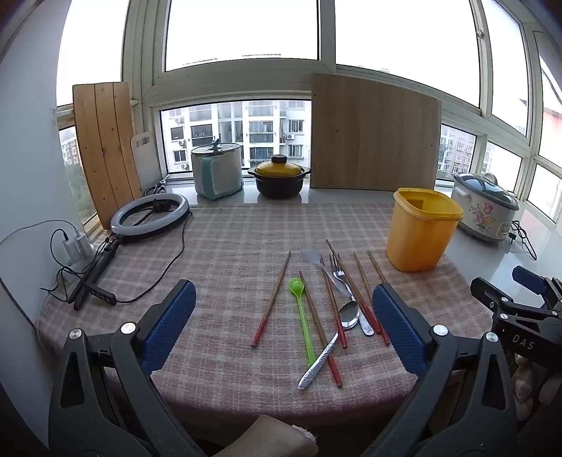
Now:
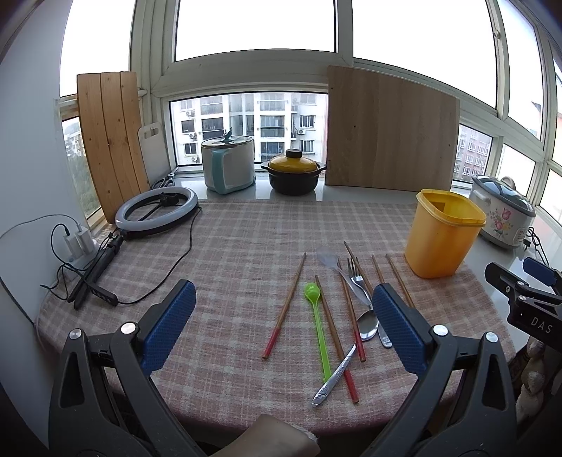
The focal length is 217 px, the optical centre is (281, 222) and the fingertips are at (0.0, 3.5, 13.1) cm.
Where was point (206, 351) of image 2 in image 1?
[199, 342]
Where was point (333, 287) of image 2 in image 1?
[316, 281]
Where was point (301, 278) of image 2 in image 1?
[286, 274]
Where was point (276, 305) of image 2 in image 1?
[263, 299]
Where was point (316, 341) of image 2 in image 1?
[300, 330]
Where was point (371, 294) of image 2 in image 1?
[353, 288]
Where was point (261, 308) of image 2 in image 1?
[249, 301]
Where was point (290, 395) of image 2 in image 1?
[277, 380]
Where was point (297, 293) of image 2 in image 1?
[282, 287]
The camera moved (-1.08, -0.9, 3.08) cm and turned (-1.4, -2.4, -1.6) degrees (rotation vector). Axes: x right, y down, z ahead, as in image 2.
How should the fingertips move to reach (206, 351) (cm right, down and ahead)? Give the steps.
Same point in image 1: (199, 342)
Lens distortion: too large to triangulate
Depth by eye ~ 23.8 cm
Right of the camera ~ -9.9 cm
Down from the camera ~ 17.1 cm
Offset = (right, down, depth) - fingertips = (-9.9, 17.1, 23.8) - (0.0, 3.5, 13.1) = (-9.9, 13.6, 10.7) cm
Between the fingers? no
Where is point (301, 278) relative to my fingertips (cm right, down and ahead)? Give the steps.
Same point in image 1: (286, 274)
Lens distortion: small
With the camera's turn undone = (286, 274) rotated by (1.4, 2.4, 1.6) degrees = (294, 269)
Shift in y = 269 - 278 = -9 px, too small to triangulate
Depth by eye ~ 36.0 cm
Right of the camera ~ 3.5 cm
Down from the camera ~ 9.6 cm
Offset = (right, down, depth) - fingertips = (3.5, 9.6, 36.0) - (0.0, 3.5, 13.1) = (3.5, 6.1, 22.9) cm
Between the fingers? no
